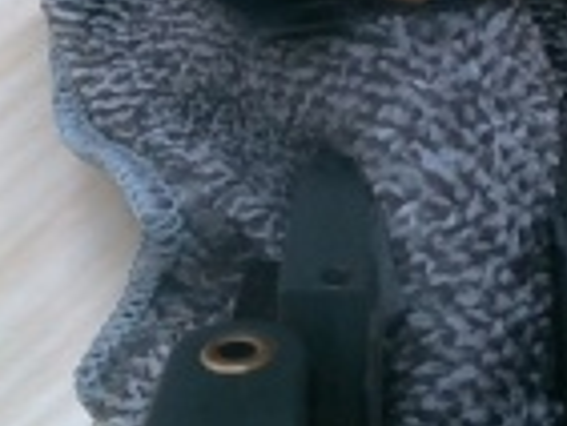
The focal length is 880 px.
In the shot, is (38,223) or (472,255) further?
(38,223)

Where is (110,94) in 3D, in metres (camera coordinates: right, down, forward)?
(-0.020, -0.014, 0.106)

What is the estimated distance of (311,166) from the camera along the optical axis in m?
0.092

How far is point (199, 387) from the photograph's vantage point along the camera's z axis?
0.067 m

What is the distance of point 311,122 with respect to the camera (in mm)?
93

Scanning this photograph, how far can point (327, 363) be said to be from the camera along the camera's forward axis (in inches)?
2.90

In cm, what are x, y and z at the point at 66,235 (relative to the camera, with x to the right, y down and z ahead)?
(-3.6, 0.3, 14.9)

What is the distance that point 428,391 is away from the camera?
3.20 inches

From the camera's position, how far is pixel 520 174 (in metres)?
0.086

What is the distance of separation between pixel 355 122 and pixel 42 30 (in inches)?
3.79

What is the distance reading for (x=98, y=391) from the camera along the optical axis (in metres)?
0.100

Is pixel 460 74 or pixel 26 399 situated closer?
pixel 460 74

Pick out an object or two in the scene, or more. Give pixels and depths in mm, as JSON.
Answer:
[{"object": "grey cloth", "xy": [400, 118], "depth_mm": 87}]

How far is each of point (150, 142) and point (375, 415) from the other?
43mm

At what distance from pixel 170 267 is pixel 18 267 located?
55mm

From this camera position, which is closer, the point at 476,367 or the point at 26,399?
the point at 476,367

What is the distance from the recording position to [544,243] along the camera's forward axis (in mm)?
85

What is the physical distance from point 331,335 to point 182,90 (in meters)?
0.041
